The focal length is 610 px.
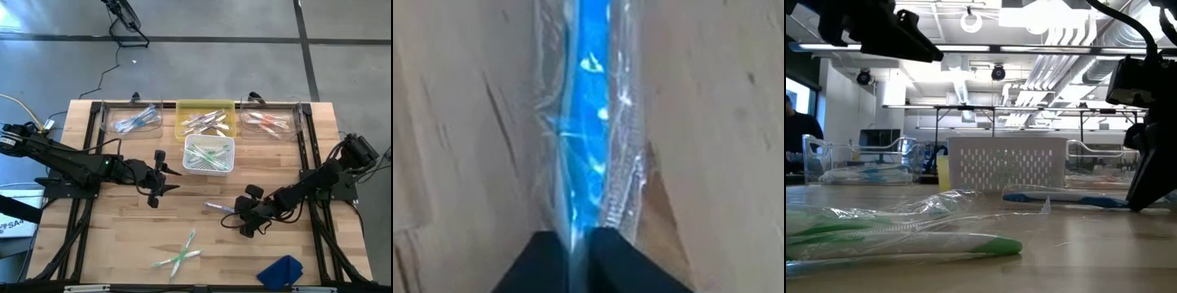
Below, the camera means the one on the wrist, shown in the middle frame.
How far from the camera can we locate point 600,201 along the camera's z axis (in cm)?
11.2

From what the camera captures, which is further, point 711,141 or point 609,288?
point 711,141

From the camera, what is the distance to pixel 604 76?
117 mm

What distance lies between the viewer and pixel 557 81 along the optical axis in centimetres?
11.7

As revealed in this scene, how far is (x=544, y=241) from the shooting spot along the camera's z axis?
98 millimetres

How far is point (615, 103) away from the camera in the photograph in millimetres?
119

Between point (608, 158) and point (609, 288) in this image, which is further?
point (608, 158)

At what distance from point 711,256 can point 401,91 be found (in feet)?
0.221

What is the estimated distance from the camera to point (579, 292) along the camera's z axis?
92mm

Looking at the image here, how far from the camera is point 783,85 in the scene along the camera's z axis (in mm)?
122

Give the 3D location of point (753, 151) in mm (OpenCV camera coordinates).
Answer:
(31, 1, 119)

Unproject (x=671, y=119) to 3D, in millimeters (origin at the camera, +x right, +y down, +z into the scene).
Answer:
(16, -5, 120)

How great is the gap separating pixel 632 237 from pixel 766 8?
5.3 cm

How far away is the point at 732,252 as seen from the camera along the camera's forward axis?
0.114 m

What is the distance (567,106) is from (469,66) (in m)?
0.022

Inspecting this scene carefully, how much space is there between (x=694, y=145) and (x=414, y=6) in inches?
2.49

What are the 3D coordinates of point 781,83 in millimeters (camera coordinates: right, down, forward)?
(37, -12, 122)

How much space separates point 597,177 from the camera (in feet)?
0.371

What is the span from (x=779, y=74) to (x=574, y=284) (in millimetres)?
61
